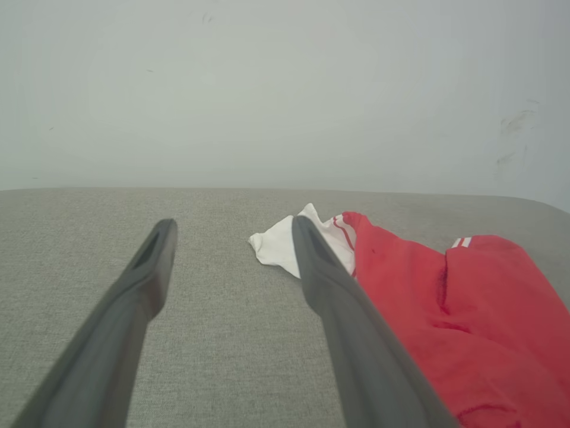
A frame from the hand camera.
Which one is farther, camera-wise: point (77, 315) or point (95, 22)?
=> Point (95, 22).
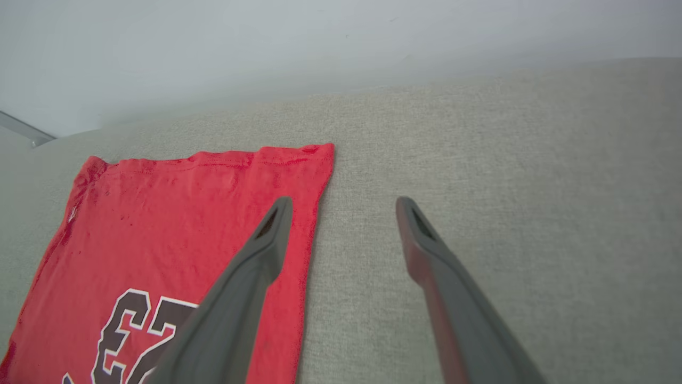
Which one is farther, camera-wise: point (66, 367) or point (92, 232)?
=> Point (92, 232).
